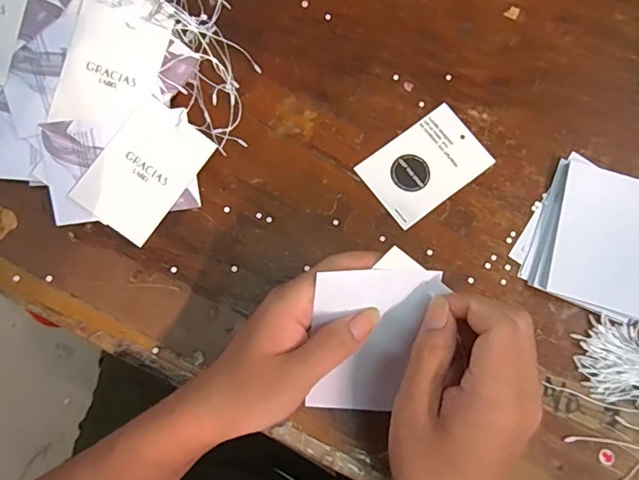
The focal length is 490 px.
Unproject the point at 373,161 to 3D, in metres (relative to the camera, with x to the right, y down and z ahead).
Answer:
(0.040, -0.059, 0.371)

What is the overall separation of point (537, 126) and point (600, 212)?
82mm

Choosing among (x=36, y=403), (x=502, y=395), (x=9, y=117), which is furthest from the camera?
(x=36, y=403)

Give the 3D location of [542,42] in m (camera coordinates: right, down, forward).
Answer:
(0.181, -0.160, 0.398)

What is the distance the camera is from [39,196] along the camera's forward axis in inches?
13.86

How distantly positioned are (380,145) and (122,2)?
0.686 ft

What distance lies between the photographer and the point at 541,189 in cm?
37.1

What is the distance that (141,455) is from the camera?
28.0cm

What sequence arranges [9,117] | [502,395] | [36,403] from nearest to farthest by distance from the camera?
[502,395]
[9,117]
[36,403]

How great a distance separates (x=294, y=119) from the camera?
37.8 centimetres

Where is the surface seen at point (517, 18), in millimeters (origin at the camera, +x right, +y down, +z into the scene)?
(163, -182, 404)

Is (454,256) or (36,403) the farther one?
(36,403)

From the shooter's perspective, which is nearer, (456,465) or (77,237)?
(456,465)

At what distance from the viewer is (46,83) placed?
0.336 metres

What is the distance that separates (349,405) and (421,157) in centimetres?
18.8

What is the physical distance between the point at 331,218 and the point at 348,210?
1.4cm

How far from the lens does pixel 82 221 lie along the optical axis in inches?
13.72

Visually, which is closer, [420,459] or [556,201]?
[420,459]

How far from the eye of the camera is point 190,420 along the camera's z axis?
271 millimetres

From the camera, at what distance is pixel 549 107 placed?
38.8 centimetres

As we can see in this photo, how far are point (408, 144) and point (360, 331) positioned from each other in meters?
0.165

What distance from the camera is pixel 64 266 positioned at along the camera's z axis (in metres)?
0.342

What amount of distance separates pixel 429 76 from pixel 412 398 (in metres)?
0.256
